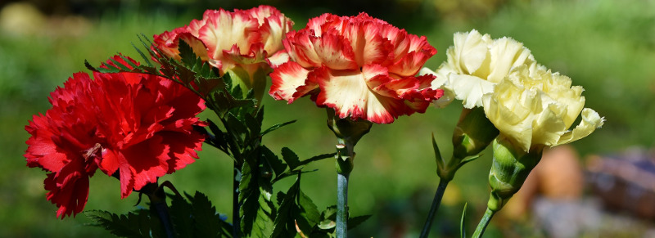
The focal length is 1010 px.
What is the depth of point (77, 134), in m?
0.351
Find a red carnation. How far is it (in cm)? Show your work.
Pixel: (113, 134)
Endpoints: (28, 160), (203, 106)
Apparent span = √((203 - 28)² + (160 - 106)²) = 183 px
Real span ≈ 6.5 cm
Depth = focal length × real span / apparent span = 1010 × 6.5 / 183 = 35.9 cm
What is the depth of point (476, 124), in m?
0.393
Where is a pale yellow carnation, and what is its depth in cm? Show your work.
Pixel: (477, 66)
Endpoints: (432, 87), (522, 45)
Apparent span = √((522 - 432)² + (87 - 45)²) = 99 px
Real span ≈ 3.9 cm
Depth = focal length × real span / apparent span = 1010 × 3.9 / 99 = 39.8 cm
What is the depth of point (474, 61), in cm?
39.1
